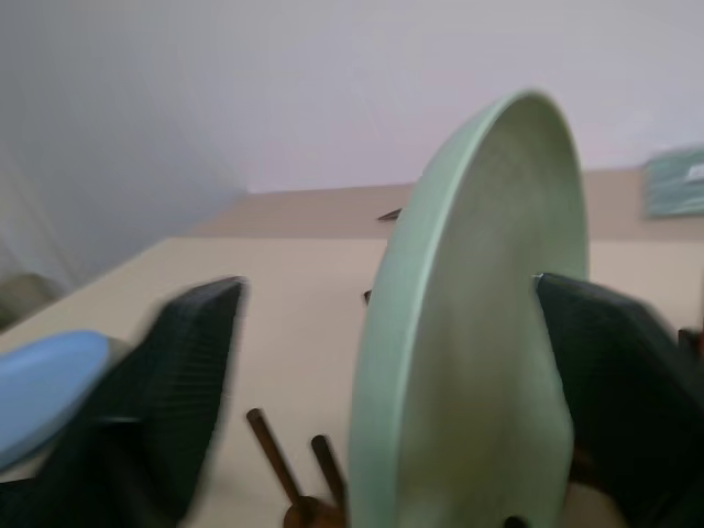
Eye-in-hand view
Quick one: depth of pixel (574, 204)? 17.9 centimetres
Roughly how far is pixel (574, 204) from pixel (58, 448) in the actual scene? 18.7 centimetres
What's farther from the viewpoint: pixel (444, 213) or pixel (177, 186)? pixel (177, 186)
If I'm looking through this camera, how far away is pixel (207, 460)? 7.7 centimetres
